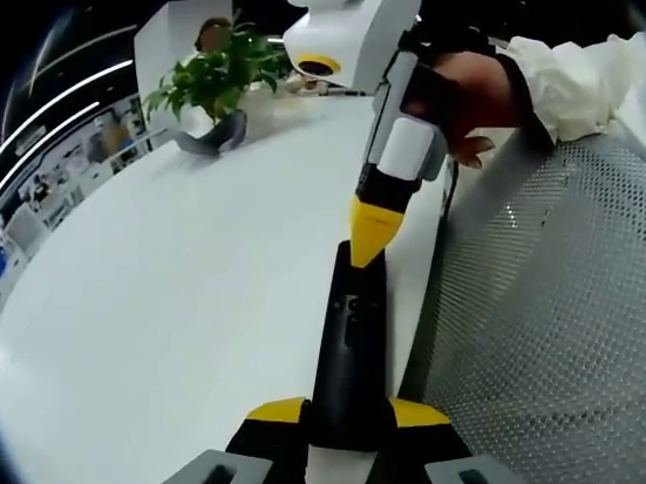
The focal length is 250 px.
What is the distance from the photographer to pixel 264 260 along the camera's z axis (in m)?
0.209

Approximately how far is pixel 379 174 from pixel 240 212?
0.198 meters

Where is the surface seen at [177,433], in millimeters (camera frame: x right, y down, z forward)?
(-95, 110, 98)

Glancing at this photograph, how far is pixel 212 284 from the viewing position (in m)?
0.193

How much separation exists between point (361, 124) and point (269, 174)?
348 millimetres

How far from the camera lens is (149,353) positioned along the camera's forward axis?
0.143m

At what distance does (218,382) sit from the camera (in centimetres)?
12.6

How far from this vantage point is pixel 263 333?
6.02 inches

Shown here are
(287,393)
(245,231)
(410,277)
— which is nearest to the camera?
(287,393)

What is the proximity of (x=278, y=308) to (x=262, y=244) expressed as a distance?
0.078 m

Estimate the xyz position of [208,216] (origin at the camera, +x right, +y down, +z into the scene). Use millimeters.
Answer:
(-143, -35, 285)

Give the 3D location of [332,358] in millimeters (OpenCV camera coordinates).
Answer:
(4, 62, 123)

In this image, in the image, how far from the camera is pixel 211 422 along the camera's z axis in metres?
0.105

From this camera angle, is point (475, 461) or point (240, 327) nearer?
point (475, 461)

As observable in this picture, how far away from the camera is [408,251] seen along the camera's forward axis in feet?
0.658

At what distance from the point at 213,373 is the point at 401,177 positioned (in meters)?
0.161

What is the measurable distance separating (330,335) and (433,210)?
0.185 metres

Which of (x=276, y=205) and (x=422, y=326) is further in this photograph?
(x=276, y=205)

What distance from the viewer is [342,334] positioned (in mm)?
132

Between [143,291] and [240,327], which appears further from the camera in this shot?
[143,291]

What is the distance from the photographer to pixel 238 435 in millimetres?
64

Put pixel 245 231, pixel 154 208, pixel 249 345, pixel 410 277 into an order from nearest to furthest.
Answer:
pixel 249 345 < pixel 410 277 < pixel 245 231 < pixel 154 208

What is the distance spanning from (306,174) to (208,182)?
0.563 ft
